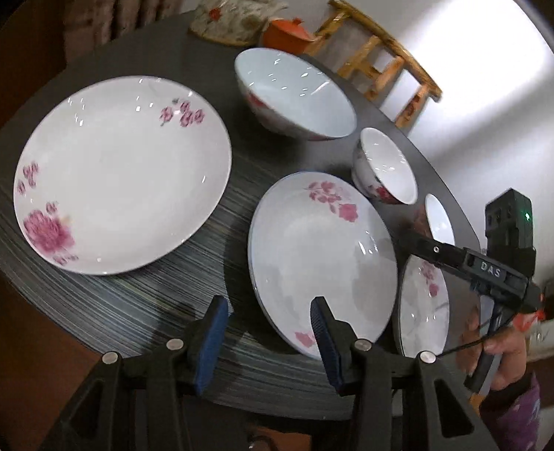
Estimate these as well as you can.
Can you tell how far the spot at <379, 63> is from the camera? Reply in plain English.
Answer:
From the viewpoint of this photo, the spot at <379, 63> is 0.469 metres away.
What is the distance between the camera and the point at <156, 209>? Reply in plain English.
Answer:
Measured from the camera, the point at <156, 209> is 0.155 metres away.
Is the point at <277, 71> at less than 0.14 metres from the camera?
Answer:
no
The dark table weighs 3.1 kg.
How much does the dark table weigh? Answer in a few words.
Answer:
3.1 kg
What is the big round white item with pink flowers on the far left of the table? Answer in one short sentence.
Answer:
It is a wide, shallow dish, like a plate or bowl.
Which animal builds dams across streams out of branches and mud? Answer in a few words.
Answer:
The beaver
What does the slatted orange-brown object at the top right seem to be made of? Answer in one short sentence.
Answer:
It seems to be made of wood.
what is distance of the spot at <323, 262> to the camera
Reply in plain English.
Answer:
In camera coordinates, the spot at <323, 262> has a depth of 0.213 metres.
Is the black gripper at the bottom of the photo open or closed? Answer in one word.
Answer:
Open
